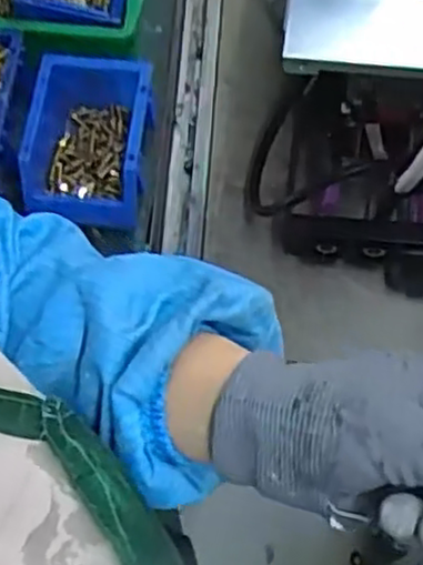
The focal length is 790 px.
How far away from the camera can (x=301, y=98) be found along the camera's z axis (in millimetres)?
808

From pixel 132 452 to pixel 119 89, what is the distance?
0.509m

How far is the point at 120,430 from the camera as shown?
13.64 inches

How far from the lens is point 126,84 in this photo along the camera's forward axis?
2.553ft

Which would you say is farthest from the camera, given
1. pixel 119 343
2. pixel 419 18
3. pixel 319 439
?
pixel 419 18

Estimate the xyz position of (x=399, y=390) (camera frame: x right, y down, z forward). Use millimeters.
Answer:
(74, 43, 307)

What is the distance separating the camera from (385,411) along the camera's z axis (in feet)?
0.984

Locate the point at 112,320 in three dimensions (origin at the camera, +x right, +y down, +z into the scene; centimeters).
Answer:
(-4.4, 1.7, 35.8)

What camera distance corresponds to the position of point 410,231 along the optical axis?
0.684m

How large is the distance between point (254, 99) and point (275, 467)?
609 millimetres

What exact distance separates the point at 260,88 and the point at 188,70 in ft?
0.266

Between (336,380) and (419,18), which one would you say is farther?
(419,18)

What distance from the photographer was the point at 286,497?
0.332 metres

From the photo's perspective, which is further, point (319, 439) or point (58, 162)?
point (58, 162)

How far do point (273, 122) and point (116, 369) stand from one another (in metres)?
0.550

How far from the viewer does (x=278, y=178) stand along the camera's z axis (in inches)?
32.03

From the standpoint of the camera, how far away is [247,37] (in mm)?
911

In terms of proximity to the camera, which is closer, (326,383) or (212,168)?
(326,383)

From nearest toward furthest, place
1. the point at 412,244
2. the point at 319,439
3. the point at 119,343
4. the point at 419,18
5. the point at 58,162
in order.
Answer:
the point at 319,439, the point at 119,343, the point at 419,18, the point at 412,244, the point at 58,162

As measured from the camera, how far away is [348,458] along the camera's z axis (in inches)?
11.80

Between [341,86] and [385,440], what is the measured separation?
501 mm

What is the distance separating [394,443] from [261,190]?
0.549m

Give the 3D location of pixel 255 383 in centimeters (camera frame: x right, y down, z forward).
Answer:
(1.9, 4.2, 32.8)
